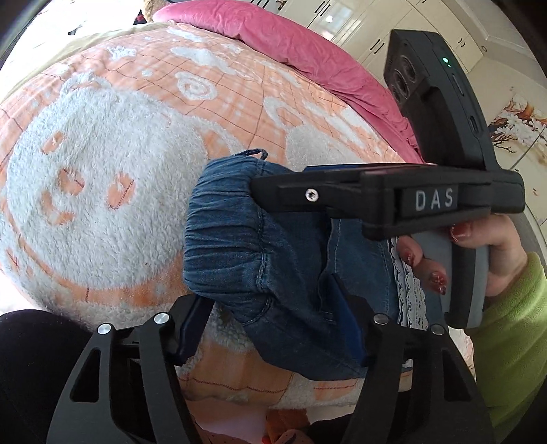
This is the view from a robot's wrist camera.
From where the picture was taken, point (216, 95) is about 23 centimeters away.
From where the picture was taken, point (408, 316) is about 17 centimeters away.
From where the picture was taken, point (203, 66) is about 26 centimeters away.
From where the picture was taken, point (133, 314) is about 9 centimeters away.
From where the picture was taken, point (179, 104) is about 19 centimeters away.
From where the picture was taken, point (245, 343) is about 12 centimeters away.
